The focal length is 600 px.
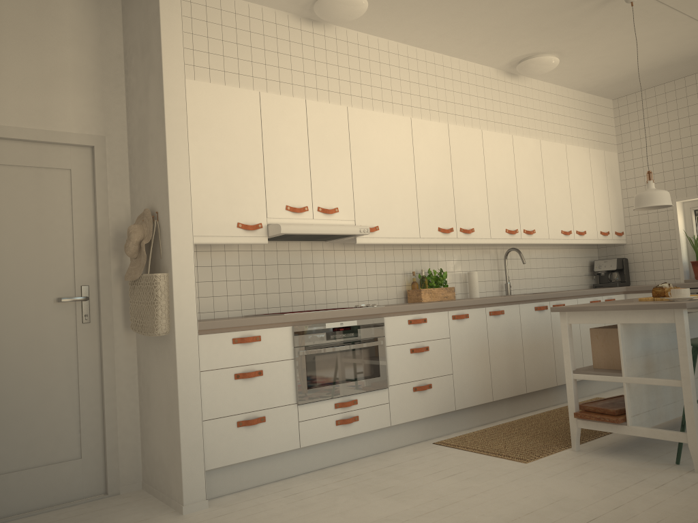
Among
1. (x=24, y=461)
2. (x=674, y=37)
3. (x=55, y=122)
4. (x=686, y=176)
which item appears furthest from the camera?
(x=686, y=176)

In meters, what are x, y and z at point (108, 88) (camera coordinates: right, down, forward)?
(-1.41, -0.99, 3.54)

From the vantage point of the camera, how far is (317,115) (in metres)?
4.03

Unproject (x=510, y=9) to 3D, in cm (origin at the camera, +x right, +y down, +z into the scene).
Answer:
(111, -170, 415)

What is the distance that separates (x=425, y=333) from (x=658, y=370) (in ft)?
4.68

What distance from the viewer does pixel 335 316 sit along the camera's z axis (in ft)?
12.0

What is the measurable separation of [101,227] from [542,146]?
12.8 ft

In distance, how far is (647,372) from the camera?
138 inches

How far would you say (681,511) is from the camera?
2.58 meters

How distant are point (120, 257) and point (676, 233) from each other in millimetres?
5099

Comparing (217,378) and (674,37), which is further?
(674,37)

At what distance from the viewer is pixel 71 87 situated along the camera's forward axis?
3.42m

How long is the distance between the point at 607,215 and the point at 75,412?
5108mm

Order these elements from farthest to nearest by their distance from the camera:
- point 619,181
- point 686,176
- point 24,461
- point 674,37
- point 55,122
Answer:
1. point 619,181
2. point 686,176
3. point 674,37
4. point 55,122
5. point 24,461

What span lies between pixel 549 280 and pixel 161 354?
408cm

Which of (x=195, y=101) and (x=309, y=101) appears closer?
(x=195, y=101)

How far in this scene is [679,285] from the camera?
17.4 feet

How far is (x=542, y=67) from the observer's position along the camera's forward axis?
504 cm

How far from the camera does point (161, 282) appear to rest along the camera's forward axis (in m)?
3.05

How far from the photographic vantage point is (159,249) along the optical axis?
3.18m

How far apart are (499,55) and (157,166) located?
308 cm

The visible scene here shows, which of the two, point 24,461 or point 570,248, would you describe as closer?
point 24,461

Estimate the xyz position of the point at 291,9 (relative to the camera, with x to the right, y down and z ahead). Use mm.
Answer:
(-375, -1611, 3936)
